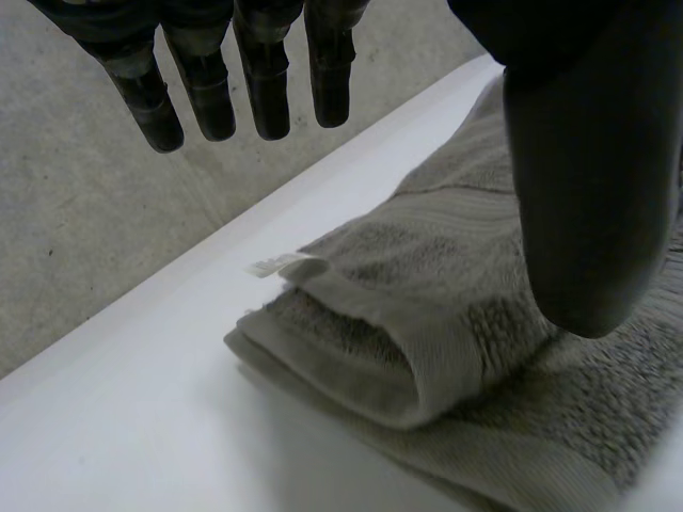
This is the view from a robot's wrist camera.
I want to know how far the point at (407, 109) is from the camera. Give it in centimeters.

~77.5 centimeters

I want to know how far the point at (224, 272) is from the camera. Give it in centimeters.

~46.7 centimeters

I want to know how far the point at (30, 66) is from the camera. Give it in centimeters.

~51.5 centimeters

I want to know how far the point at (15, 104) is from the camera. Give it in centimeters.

~51.1 centimeters

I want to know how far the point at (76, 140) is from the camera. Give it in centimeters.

~54.8 centimeters

